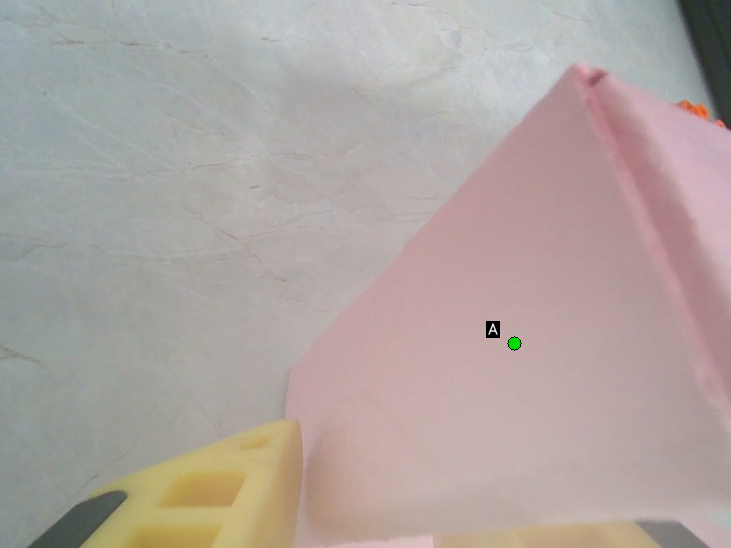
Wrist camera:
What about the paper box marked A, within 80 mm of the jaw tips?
Yes.
